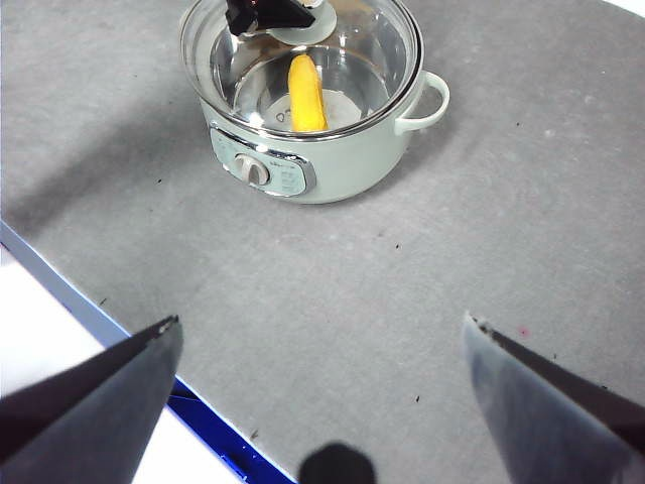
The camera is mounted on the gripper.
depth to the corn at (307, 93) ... 51.5 cm
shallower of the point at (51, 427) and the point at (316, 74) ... The point at (51, 427)
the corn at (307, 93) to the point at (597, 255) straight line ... 37.3 cm
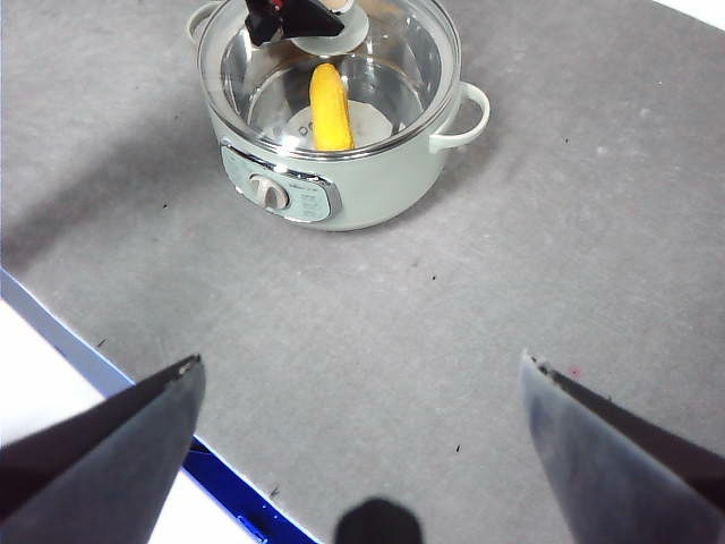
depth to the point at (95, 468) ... 8.4 cm
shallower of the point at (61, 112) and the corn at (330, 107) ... The corn at (330, 107)
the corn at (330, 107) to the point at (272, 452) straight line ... 33.4 cm
